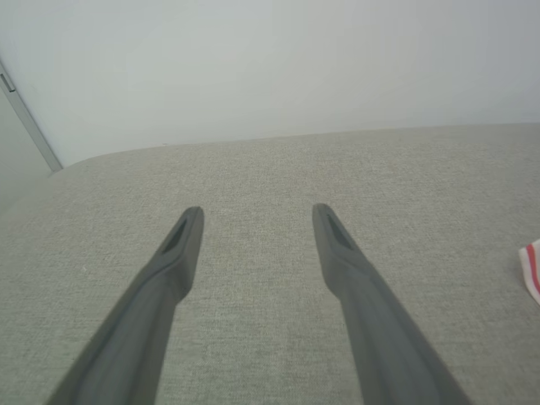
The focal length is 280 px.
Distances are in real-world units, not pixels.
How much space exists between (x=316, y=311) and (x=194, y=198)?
174 mm

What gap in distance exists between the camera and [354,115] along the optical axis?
566mm

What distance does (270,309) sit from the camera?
0.603 feet

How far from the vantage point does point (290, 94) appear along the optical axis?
0.548 metres

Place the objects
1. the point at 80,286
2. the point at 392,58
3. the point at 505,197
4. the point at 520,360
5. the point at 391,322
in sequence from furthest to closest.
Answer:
the point at 392,58 > the point at 505,197 > the point at 80,286 > the point at 520,360 > the point at 391,322

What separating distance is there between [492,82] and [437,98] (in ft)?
0.340

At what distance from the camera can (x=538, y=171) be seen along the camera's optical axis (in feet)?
0.880

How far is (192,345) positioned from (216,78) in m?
0.499

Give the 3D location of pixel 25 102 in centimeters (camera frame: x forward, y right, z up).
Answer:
(58.5, -54.1, 22.2)

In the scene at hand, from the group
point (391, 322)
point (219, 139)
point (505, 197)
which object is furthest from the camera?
point (219, 139)

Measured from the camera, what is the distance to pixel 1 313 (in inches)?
8.04

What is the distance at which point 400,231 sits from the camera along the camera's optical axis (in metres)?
0.222

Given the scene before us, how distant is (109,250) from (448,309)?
0.865ft

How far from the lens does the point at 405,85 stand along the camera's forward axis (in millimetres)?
524

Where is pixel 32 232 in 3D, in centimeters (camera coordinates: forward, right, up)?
(28.5, -25.0, -3.1)

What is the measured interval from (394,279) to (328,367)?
75 millimetres

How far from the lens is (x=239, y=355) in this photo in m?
0.164

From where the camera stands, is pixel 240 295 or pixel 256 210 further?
pixel 256 210

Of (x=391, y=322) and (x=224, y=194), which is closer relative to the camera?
(x=391, y=322)

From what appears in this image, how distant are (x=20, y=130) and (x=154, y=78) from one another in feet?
1.077

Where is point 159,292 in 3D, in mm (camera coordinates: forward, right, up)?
(72, -28, -23)

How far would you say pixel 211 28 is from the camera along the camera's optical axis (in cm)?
48.3

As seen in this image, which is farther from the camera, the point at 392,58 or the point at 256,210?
the point at 392,58
